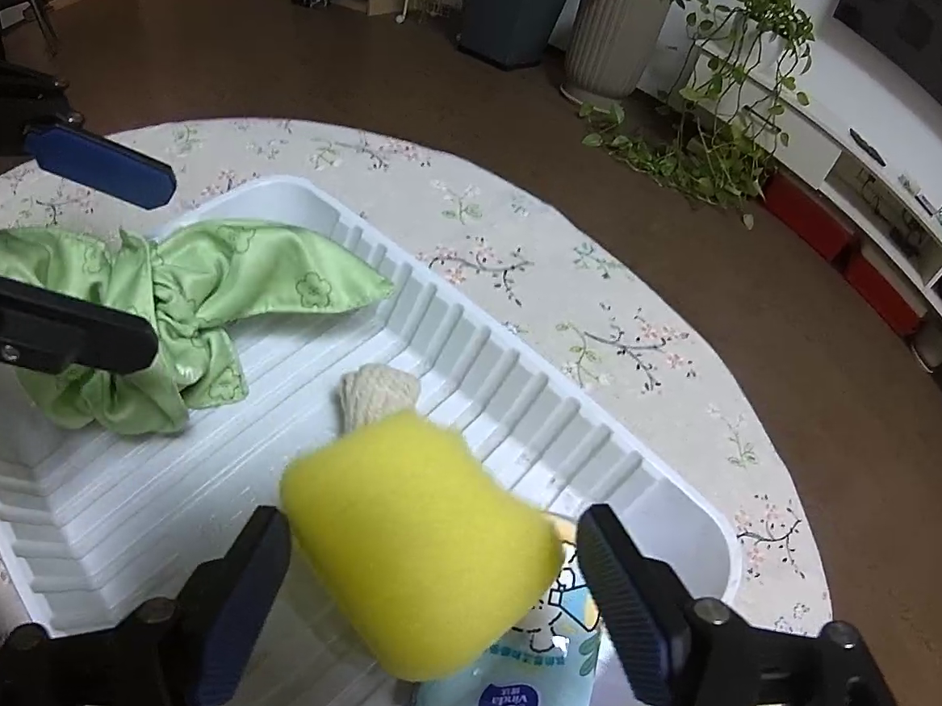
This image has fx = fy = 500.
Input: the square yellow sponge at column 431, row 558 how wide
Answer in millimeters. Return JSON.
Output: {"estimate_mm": 51}
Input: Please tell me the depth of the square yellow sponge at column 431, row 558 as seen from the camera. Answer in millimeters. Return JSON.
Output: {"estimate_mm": 110}
